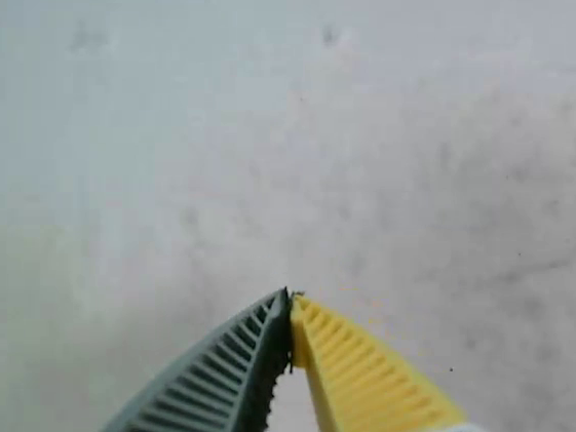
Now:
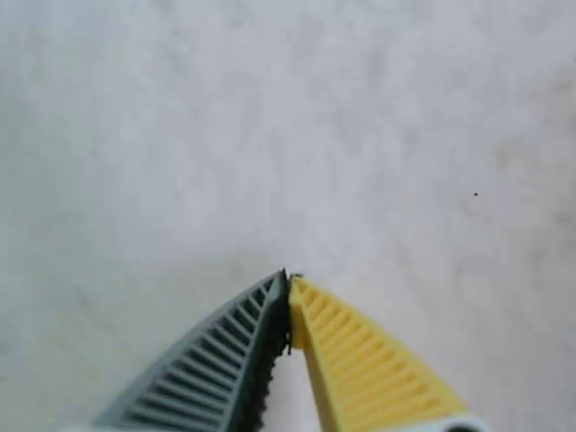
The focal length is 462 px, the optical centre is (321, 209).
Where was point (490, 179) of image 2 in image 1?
[467, 340]
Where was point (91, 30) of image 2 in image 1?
[134, 224]
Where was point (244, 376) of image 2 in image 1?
on the gripper
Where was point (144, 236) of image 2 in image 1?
hidden
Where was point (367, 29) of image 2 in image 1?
[354, 217]
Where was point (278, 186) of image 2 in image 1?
hidden
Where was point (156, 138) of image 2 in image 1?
[180, 311]
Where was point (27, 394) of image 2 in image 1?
out of view
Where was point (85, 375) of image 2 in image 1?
out of view
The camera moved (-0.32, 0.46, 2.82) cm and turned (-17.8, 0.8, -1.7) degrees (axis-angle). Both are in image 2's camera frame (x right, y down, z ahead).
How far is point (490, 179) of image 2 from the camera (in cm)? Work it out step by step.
In image 1: (467, 340)
Lens distortion: small
With the camera's turn undone = (467, 340) rotated by (17.8, -0.8, 1.7) degrees = (453, 197)
Disparity in x = 453 - 490 = -37 px
Pixels from centre = 453 - 321 = 132 px
Depth = (focal length * move right - pixels from centre * move ahead) / disparity = (462 * (-0.32) - 132 * 2.82) / (-37) = (-147.84 - 372.24) / (-37) = -520.08 / (-37) = 14.1 cm
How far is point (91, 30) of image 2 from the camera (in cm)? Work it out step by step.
In image 1: (134, 224)
Lens distortion: small
With the camera's turn undone = (134, 224) rotated by (17.8, -0.8, 1.7) degrees = (120, 71)
Disparity in y = 71 - 30 = 41 px
Pixels from centre = 71 - 209 = -138 px
Depth = (focal length * move down - pixels from centre * move ahead) / disparity = (462 * 0.46 - (-138) * 2.82) / 41 = (212.52 - (-389.16)) / 41 = 601.68 / 41 = 14.7 cm
